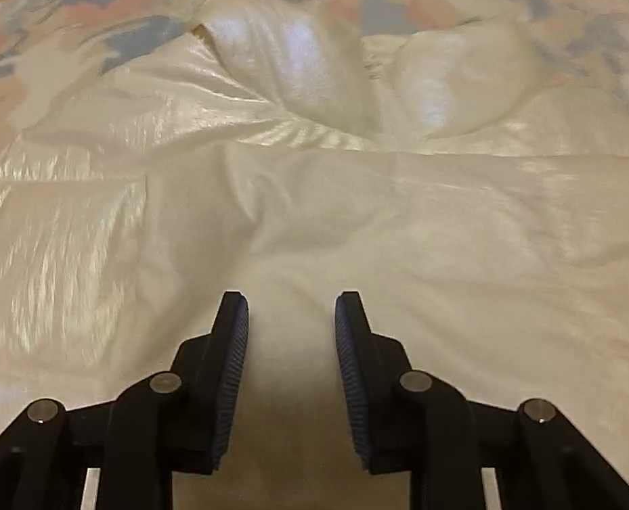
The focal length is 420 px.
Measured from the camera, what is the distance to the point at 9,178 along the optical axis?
0.19 m

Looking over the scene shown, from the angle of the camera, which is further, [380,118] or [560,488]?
[380,118]

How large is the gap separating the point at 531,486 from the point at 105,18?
43.2cm

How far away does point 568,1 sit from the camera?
14.58 inches

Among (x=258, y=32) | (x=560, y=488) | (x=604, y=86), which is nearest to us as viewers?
(x=560, y=488)

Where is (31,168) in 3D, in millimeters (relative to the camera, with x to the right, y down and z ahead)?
(-155, -42, 188)

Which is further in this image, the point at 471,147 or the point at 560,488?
the point at 471,147

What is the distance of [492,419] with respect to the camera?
3.06 inches

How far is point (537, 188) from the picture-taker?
0.629 ft

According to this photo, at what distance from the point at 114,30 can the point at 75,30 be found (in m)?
0.05

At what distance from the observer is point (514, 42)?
0.746 ft

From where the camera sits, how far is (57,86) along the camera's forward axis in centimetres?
26.4

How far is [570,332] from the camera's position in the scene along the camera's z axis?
0.506 ft

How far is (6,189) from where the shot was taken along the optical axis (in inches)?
7.29

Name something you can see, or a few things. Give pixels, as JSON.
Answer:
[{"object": "cream garment", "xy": [370, 251]}]

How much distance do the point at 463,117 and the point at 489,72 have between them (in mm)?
39

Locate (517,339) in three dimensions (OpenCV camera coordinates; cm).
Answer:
(8.1, 3.6, 15.2)

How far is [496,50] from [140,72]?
0.21 metres
